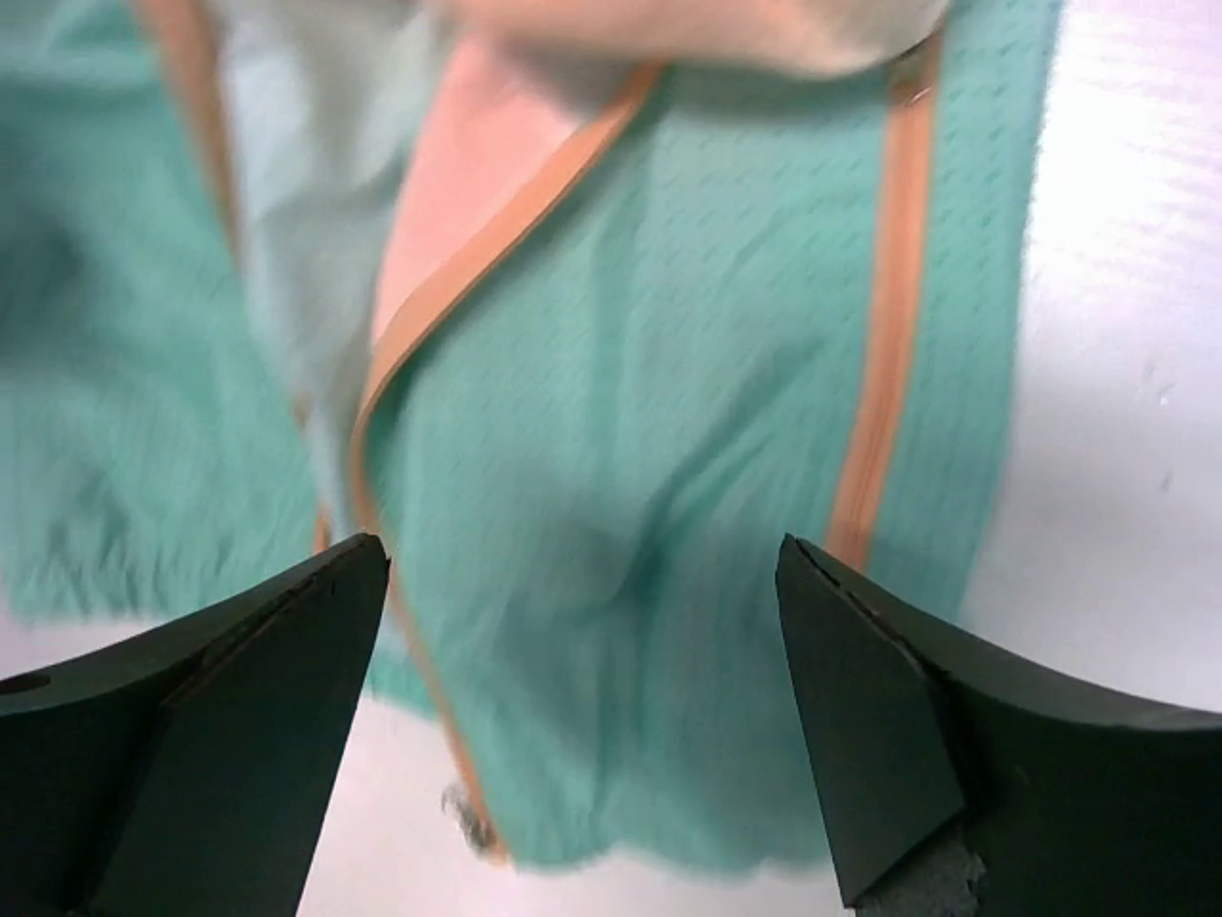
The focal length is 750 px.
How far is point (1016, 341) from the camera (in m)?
0.191
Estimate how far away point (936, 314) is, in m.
0.186
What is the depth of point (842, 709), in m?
0.109
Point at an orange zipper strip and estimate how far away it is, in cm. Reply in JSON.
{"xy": [913, 75], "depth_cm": 17.8}
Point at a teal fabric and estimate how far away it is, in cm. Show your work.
Location: (159, 495)
Edge pixels: (157, 69), (157, 612)
Span in the image = 612 − 69 = 543 px
Physical span ≈ 20.6 cm
Depth = focal length × physical span ÷ span in the image = 750 × 20.6 ÷ 543 = 28.5 cm
